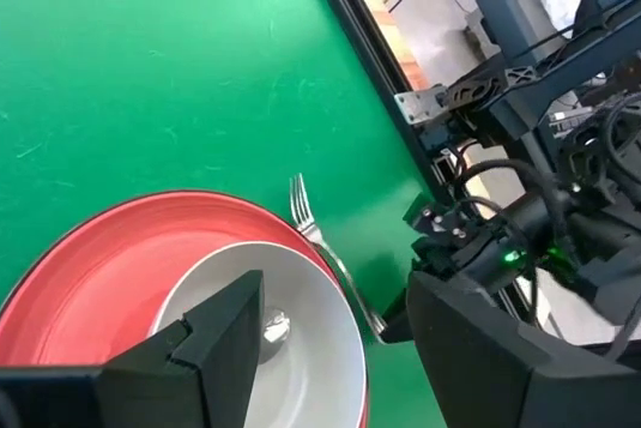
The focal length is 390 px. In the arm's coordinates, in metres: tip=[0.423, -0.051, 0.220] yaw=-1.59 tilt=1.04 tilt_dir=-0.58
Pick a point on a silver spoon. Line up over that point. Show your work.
Silver spoon: pixel (276, 333)
Where the gripper would land: (102, 357)
Offset right in the image: about 0.121 m
Offset up in the image: about 0.027 m
Image right, in the arm's axes = (cos(yaw), sin(yaw)) = (cos(-1.59), sin(-1.59)) = (-0.019, -1.000)
Image up, in the arm's axes = (-sin(yaw), cos(yaw)) = (1.000, -0.019)
Move = offset right * image right + offset up * image up = 0.121 * (-0.019, -1.000) + 0.027 * (1.000, -0.019) = (0.025, -0.122) m
Target = tip + move = (0.423, -0.051) + (0.025, -0.122) = (0.448, -0.173) m
Distance to move = sqrt(0.025^2 + (-0.122)^2) = 0.125 m
Lined up before moving (within 0.02 m)? 0.125 >= 0.02, so no
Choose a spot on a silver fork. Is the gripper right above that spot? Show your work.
Silver fork: pixel (302, 198)
Where the gripper would land: (102, 357)
Offset right in the image: about 0.158 m
Offset up in the image: about 0.172 m
Image right, in the arm's axes = (cos(yaw), sin(yaw)) = (cos(-1.59), sin(-1.59)) = (-0.019, -1.000)
Image up, in the arm's axes = (-sin(yaw), cos(yaw)) = (1.000, -0.019)
Move = offset right * image right + offset up * image up = 0.158 * (-0.019, -1.000) + 0.172 * (1.000, -0.019) = (0.169, -0.161) m
Target = tip + move = (0.423, -0.051) + (0.169, -0.161) = (0.592, -0.212) m
Distance to move = sqrt(0.169^2 + (-0.161)^2) = 0.233 m
Lined up (within 0.02 m)? 0.233 >= 0.02, so no
